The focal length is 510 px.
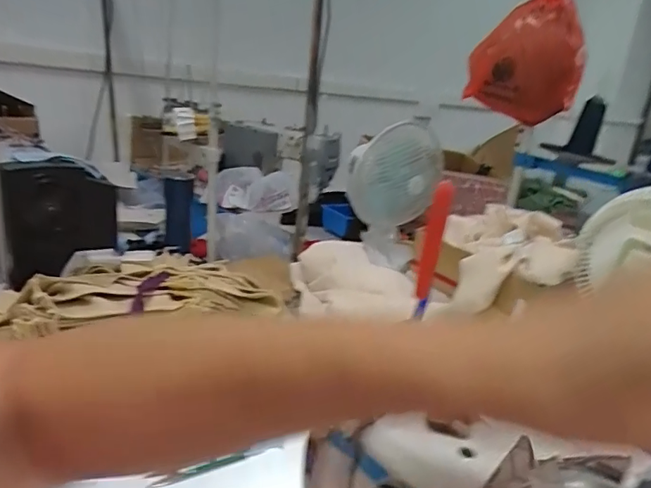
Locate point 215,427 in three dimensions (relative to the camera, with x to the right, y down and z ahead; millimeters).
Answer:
(-47, 77, 213)

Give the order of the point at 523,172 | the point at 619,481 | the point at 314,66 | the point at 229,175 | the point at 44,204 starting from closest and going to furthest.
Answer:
the point at 619,481
the point at 44,204
the point at 523,172
the point at 314,66
the point at 229,175

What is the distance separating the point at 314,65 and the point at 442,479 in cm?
95.3

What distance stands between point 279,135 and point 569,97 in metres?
1.049

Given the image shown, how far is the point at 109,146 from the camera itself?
71.90 inches

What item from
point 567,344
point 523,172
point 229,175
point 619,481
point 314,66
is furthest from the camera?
point 229,175

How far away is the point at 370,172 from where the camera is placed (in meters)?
1.019

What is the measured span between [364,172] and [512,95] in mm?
303

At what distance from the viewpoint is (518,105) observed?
86.1cm

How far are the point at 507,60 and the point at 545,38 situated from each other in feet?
0.236

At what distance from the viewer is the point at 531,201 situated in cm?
98.6

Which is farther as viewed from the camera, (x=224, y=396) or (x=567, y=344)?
(x=224, y=396)

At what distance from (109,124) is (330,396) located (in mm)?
1814

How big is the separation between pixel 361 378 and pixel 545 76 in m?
0.796

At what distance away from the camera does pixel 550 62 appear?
2.729 ft

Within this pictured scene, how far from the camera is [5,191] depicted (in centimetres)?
81.2

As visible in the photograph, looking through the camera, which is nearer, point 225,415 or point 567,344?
point 567,344

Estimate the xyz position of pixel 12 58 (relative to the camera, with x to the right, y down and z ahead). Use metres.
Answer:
(-1.043, -0.620, 1.665)

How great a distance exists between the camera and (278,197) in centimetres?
154.6

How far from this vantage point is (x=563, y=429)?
189 mm

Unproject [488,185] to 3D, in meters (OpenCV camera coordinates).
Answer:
(0.401, -0.143, 1.265)

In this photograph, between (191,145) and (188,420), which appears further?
(191,145)

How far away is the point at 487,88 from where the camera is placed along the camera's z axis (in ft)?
2.766
